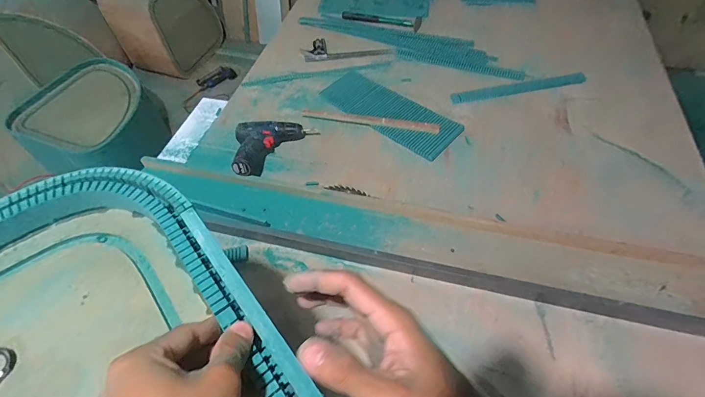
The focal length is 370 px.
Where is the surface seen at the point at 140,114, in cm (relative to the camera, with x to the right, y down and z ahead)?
(-101.5, -39.9, 177.2)

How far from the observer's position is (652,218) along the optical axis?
2.667ft

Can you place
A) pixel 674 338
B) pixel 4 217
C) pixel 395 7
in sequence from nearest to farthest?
pixel 4 217 → pixel 674 338 → pixel 395 7

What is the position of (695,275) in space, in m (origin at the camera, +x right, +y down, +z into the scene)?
(0.597, 0.133, 0.645)

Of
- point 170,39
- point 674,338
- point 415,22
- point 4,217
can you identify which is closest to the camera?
point 4,217

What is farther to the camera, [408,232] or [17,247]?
[408,232]

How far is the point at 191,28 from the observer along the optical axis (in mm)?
2363

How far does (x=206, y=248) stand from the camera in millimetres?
326

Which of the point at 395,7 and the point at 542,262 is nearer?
the point at 542,262

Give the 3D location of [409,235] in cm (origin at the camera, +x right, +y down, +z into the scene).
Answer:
(11.8, 7.7, 76.6)

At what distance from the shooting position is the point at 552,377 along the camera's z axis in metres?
0.60

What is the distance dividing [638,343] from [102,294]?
794mm

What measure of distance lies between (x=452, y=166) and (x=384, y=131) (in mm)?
196

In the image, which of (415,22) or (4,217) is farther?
(415,22)

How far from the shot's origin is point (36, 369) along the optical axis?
0.968 ft

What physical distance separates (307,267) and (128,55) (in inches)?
93.99

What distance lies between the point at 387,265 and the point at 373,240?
0.06 metres

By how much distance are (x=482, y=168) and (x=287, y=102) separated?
56.8 centimetres

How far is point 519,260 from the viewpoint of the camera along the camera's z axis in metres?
0.69

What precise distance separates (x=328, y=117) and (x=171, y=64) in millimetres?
1926

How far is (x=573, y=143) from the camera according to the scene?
2.979ft

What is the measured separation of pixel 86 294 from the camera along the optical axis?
1.095ft

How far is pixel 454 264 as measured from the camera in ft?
2.33
